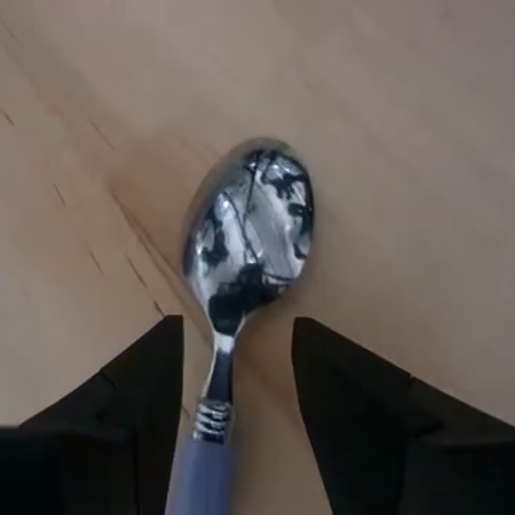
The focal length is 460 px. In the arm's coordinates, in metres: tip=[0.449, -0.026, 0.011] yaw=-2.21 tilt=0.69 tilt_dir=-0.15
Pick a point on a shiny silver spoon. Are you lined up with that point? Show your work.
Shiny silver spoon: pixel (236, 279)
Where the gripper would land, going straight down: (257, 344)
Gap right in the picture ≈ -0.002 m
Gap up in the picture ≈ 0.015 m
Picture right, in the arm's axes = (cos(yaw), sin(yaw)) = (cos(-2.21), sin(-2.21)) = (-0.597, -0.803)
Picture up, in the arm's axes = (-sin(yaw), cos(yaw)) = (0.803, -0.597)
Move = gap right · picture right + gap up · picture up = -0.002 · (-0.597, -0.803) + 0.015 · (0.803, -0.597) = (0.013, -0.007) m
Target = tip + move = (0.449, -0.026) + (0.013, -0.007) = (0.462, -0.033) m
Distance to move = √(0.013² + (-0.007)²) = 0.015 m
Lined up (within 0.02 m)? 0.015 < 0.02, so yes
